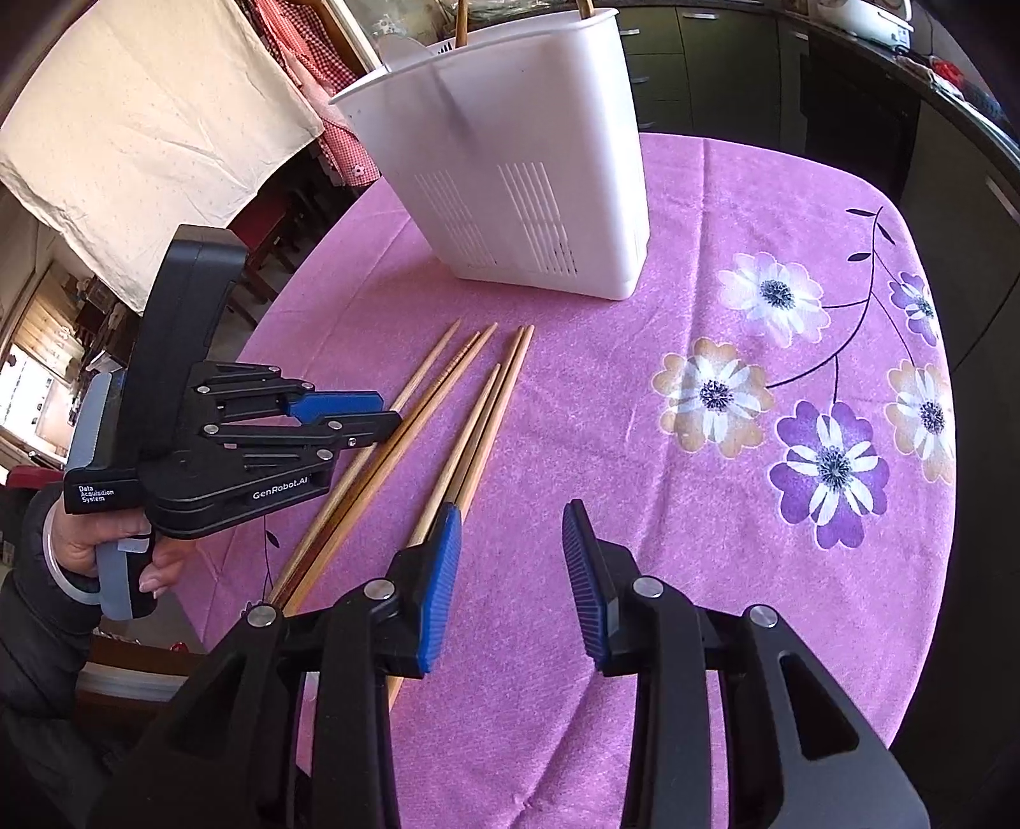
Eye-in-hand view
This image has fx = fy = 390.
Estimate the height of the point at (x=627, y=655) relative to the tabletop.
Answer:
92mm
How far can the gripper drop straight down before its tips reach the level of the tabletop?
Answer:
51mm
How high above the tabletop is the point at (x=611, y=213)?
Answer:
67mm
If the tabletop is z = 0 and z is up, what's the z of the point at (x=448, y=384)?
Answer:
0mm
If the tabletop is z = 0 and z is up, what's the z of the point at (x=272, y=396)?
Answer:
59mm
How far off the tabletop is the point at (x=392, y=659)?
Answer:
111mm
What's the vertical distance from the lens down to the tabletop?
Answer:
176mm
